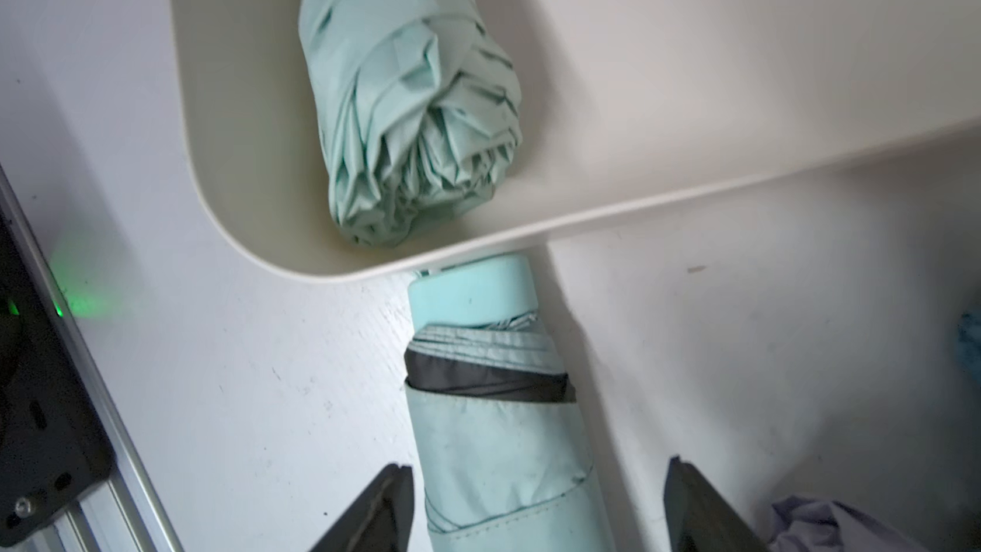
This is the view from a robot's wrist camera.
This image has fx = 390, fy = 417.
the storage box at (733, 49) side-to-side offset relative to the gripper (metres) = 0.08 right
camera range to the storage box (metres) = 0.17
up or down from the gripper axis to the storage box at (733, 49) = up
